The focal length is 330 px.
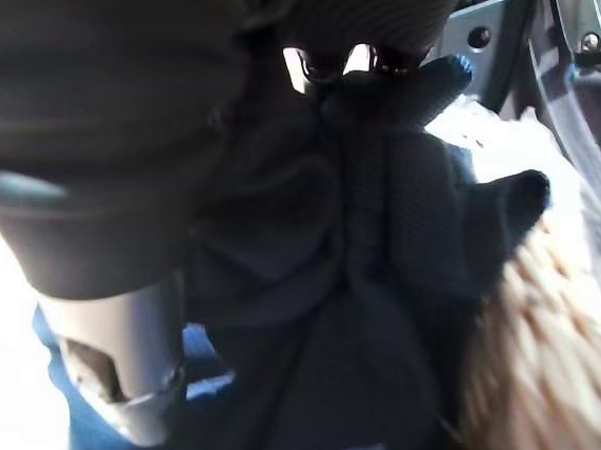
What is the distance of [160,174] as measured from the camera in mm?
54

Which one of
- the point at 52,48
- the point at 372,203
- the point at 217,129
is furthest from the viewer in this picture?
the point at 372,203

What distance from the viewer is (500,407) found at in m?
0.104

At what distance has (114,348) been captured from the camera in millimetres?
65

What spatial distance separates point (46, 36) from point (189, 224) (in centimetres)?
3.7

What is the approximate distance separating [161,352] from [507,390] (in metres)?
0.103

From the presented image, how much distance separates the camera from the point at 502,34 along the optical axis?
0.675 feet

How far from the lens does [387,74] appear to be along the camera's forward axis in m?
0.101

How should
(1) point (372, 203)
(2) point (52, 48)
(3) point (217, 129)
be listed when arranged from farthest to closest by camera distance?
(1) point (372, 203) → (3) point (217, 129) → (2) point (52, 48)

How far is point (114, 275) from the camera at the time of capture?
5.8 cm

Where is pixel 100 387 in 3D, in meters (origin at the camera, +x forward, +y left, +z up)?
(0.066, 0.043, -0.035)

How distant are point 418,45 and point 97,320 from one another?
0.301 ft

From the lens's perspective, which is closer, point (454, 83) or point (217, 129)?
point (217, 129)

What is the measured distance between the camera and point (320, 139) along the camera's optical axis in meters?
0.085

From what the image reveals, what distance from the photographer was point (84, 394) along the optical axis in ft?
0.221

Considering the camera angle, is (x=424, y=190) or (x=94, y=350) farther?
(x=424, y=190)

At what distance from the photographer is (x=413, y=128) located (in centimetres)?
9.2

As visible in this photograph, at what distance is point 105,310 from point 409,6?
8.5 centimetres

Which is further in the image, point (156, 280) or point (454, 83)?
point (454, 83)

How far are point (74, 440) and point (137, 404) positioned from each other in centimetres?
4.5

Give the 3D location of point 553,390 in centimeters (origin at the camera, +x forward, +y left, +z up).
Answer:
(10.6, -7.7, -5.1)

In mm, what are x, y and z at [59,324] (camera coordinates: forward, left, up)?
(62, 48, -20)

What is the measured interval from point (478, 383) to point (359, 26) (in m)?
0.105
